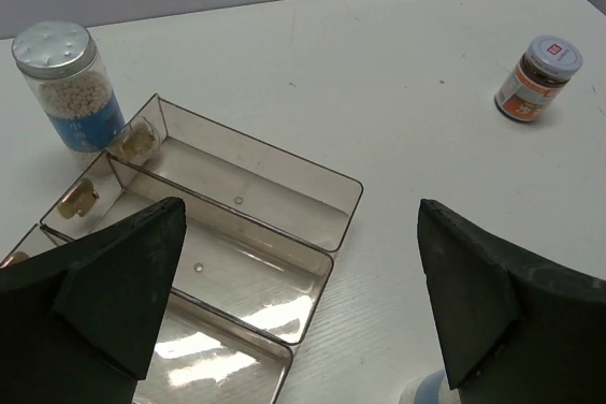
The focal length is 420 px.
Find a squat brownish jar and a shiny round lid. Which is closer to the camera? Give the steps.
Squat brownish jar: pixel (550, 62), depth ≈ 47.3 cm
Shiny round lid: pixel (54, 49), depth ≈ 32.5 cm
Depths: 32.5 < 47.3
Answer: shiny round lid
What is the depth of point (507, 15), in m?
0.687
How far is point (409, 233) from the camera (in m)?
0.437
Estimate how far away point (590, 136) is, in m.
0.550
